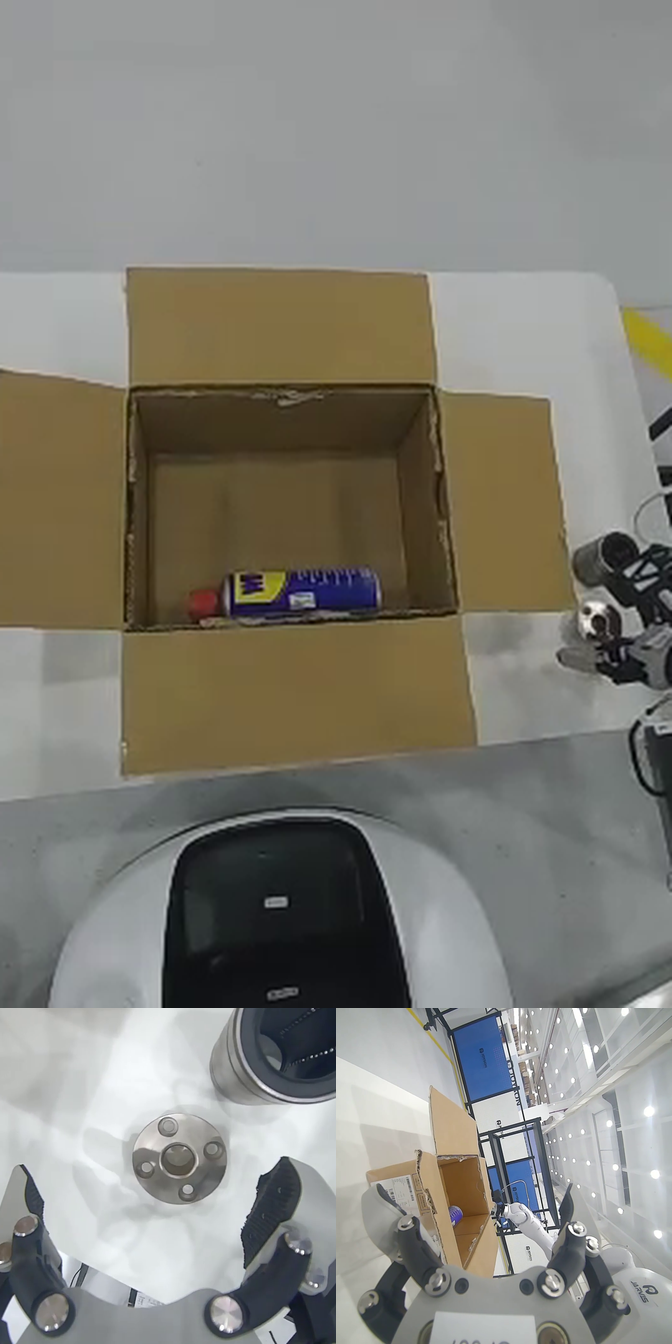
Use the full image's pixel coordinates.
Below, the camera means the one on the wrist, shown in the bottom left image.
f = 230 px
Would a ruler show the round metal disc at (178, 1160) as wider than 27 mm? Return a boolean.
Answer: true
ok so the round metal disc at (178, 1160) and the short metal sleeve at (297, 1029), which one is further away from the camera in this shot
Answer in a sentence.
Answer: Between the round metal disc at (178, 1160) and the short metal sleeve at (297, 1029), the object deeper in the scene is the round metal disc.
Any idea how far the short metal sleeve at (297, 1029) is from the round metal disc at (178, 1160)? Answer in a sentence.
Answer: Between the short metal sleeve at (297, 1029) and the round metal disc at (178, 1160), the distance is 97 mm.
